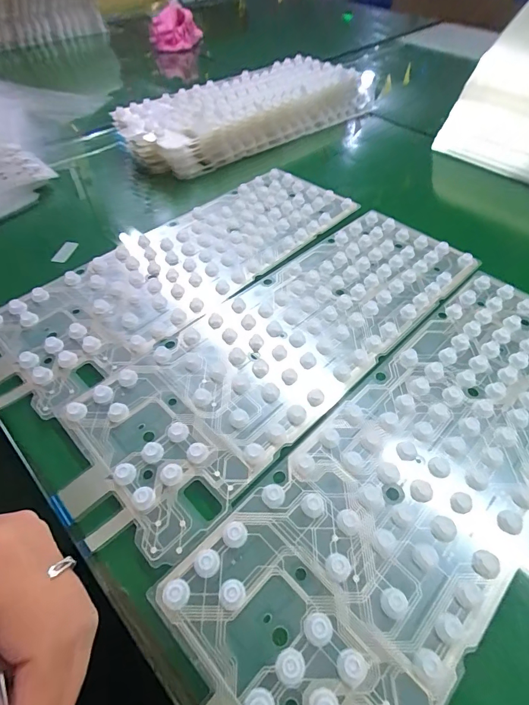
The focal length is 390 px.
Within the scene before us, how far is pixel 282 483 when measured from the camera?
21.7 cm

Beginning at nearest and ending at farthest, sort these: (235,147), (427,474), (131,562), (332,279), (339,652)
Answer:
1. (339,652)
2. (131,562)
3. (427,474)
4. (332,279)
5. (235,147)

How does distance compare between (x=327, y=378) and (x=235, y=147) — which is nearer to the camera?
(x=327, y=378)

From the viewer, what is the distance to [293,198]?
1.325 ft

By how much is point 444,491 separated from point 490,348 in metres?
0.120

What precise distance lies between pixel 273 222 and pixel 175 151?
0.134 m

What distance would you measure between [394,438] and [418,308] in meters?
0.120

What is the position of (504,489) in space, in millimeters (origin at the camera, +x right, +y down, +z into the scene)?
(134, 76, 216)

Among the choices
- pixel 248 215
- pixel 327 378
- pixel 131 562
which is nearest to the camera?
pixel 131 562

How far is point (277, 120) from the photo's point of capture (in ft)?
1.592

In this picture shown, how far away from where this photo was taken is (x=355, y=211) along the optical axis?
39.2 centimetres

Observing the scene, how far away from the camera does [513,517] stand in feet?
0.680

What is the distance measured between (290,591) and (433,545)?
0.076 metres

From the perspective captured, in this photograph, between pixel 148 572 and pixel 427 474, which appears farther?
pixel 427 474

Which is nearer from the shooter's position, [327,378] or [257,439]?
[257,439]

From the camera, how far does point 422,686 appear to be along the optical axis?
164mm

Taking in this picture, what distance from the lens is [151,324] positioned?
288 mm

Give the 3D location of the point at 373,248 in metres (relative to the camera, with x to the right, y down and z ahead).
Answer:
(0.099, -0.094, 0.351)

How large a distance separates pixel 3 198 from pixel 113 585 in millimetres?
386

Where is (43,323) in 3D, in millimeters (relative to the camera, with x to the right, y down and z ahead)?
(-164, -21, 287)

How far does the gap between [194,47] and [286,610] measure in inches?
38.63

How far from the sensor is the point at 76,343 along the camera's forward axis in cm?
27.4

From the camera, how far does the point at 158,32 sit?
0.708 meters
